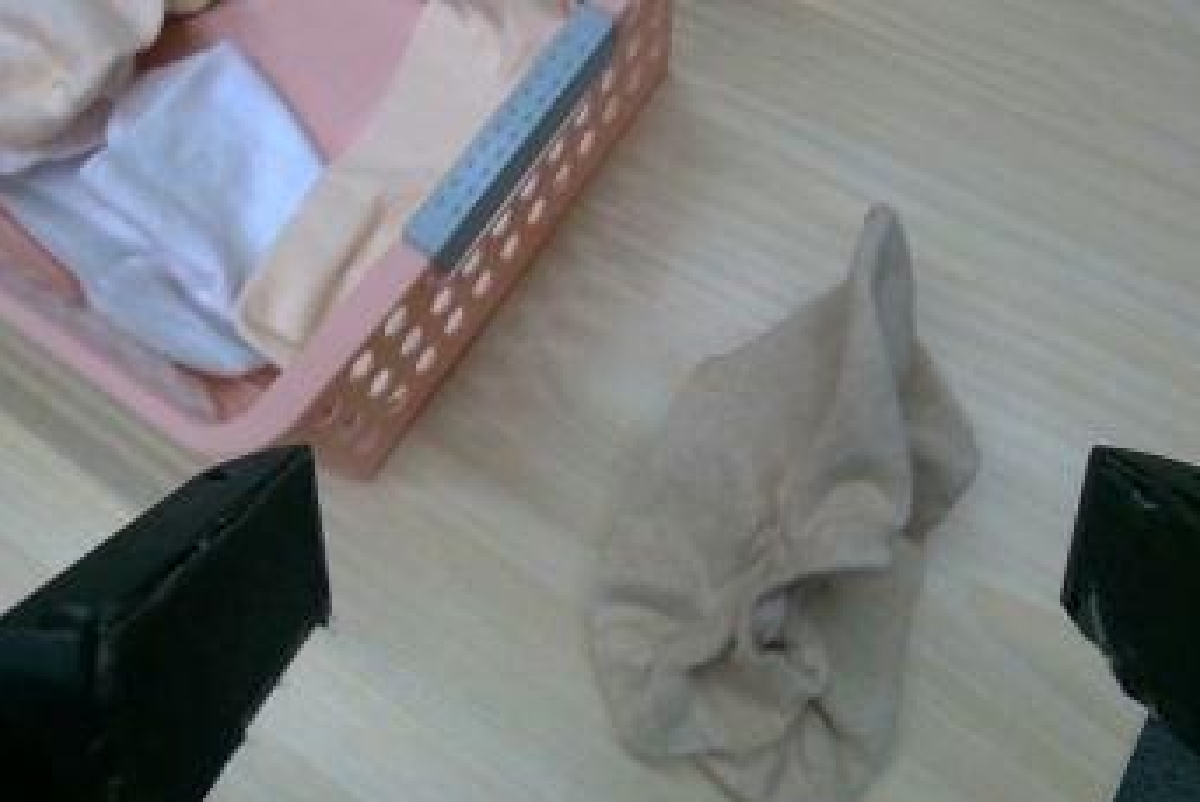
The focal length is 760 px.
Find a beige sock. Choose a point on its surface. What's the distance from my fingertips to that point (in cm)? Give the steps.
Where the fingertips would meet: pixel (685, 464), depth: about 11.2 cm
Beige sock: pixel (809, 467), depth: about 22.3 cm
Ahead = object depth - fingertip depth = 22.3 - 11.2 = 11.1 cm
Right of the fingertips: about 4.5 cm
Down from the fingertips: about 0.8 cm
Distance = sqrt(ahead^2 + right^2 + down^2) = sqrt(11.1^2 + 4.5^2 + 0.8^2) = 12.0 cm
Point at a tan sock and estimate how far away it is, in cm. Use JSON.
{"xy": [36, 54], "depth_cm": 26.7}
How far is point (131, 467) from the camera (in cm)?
25.3
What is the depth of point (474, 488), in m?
0.245
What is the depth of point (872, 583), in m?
0.229
